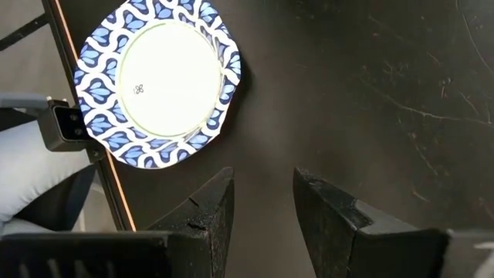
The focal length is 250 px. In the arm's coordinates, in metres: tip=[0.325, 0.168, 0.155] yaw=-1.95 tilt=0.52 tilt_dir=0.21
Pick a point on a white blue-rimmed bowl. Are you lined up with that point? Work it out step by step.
White blue-rimmed bowl: pixel (148, 150)
Going straight down, the gripper lands at: (302, 164)
Offset right in the image: about -0.152 m
Offset up in the image: about 0.015 m
Image right, in the arm's axes = (cos(yaw), sin(yaw)) = (cos(-1.95), sin(-1.95)) = (-0.370, -0.929)
Image up, in the arm's axes = (-sin(yaw), cos(yaw)) = (0.929, -0.370)
Move = offset right * image right + offset up * image up = -0.152 * (-0.370, -0.929) + 0.015 * (0.929, -0.370) = (0.070, 0.136) m
New position = tip + move = (0.325, 0.168) + (0.070, 0.136) = (0.395, 0.304) m
Length of the move = sqrt(0.070^2 + 0.136^2) = 0.153 m
Lined up (within 0.02 m)? 0.153 >= 0.02, so no
